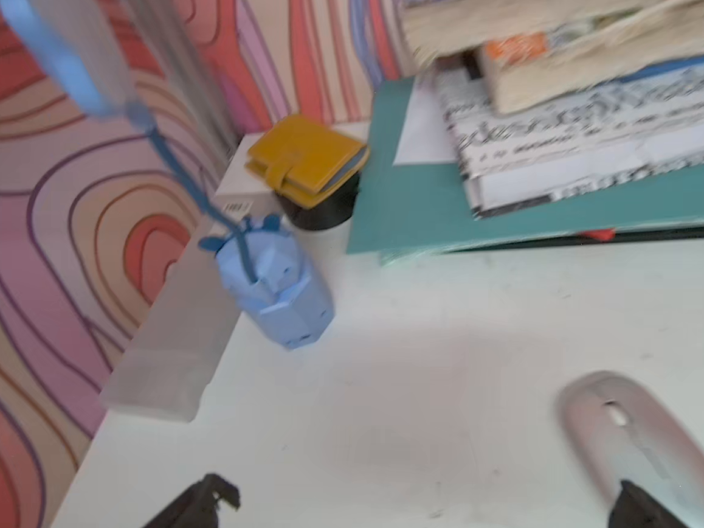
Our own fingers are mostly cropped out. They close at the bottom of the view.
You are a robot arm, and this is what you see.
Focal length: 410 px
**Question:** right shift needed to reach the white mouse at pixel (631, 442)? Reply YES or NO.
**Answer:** YES

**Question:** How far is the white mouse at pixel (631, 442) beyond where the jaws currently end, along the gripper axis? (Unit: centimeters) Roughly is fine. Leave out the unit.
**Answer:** 11

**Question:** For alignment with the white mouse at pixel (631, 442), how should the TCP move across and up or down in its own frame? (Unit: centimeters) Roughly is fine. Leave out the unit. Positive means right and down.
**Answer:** (13, 10)

